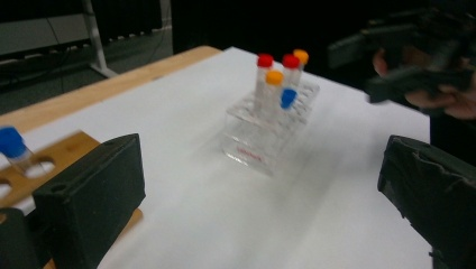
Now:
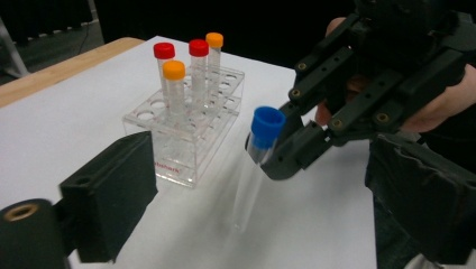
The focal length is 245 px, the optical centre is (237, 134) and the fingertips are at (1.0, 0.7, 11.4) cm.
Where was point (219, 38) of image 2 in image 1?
[303, 54]
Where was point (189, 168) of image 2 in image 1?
[270, 158]
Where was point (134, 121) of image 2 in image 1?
[234, 114]
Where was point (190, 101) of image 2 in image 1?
[277, 104]
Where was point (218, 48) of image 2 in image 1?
[301, 63]
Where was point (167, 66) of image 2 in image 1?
[269, 73]
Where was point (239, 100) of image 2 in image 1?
[310, 110]
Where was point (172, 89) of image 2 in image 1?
[265, 92]
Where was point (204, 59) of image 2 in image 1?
[292, 72]
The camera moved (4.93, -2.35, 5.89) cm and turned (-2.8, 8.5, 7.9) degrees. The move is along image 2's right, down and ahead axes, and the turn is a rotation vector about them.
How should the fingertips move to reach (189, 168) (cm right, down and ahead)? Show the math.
In image 1: (270, 158)
Lens distortion: small
Corrected for the turn = (270, 158) rotated by (2.8, -8.5, -7.9) degrees = (236, 144)
Disparity in x = 236 - 189 = 47 px
Pixels from centre = 236 - 237 = -1 px
Depth = (focal length × move right - pixels from centre × move ahead) / disparity = (245 × 4.93 - (-1) × 5.89) / 47 = (1207.85 - (-5.89)) / 47 = 1213.74 / 47 = 25.8 cm
Right of the camera = (x - centre x) × depth / focal length = (189 - 237) × 25.8 / 245 = -5.1 cm
Down from the camera = (y - centre y) × depth / focal length = (168 - 134) × 25.8 / 245 = 3.6 cm
Offset = (right, down, depth) - fingertips = (-5.1, 3.6, 25.8) - (1.0, 0.7, 11.4) = (-6.1, 2.9, 14.4) cm
If I closed now, would that point be between the fingertips? no
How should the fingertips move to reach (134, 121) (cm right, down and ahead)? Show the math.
In image 1: (234, 114)
Lens distortion: small
Corrected for the turn = (234, 114) rotated by (2.8, -8.5, -7.9) degrees = (194, 105)
Disparity in x = 194 - 134 = 60 px
Pixels from centre = 194 - 237 = -43 px
Depth = (focal length × move right - pixels from centre × move ahead) / disparity = (245 × 4.93 - (-43) × 5.89) / 60 = (1207.85 - (-253.27)) / 60 = 1461.12 / 60 = 24.4 cm
Right of the camera ≈ -10.4 cm
Down from the camera ≈ -1.3 cm
Offset = (right, down, depth) - fingertips = (-10.4, -1.3, 24.4) - (1.0, 0.7, 11.4) = (-11.4, -2.0, 13.0) cm
If I closed now, would that point be between the fingertips? no
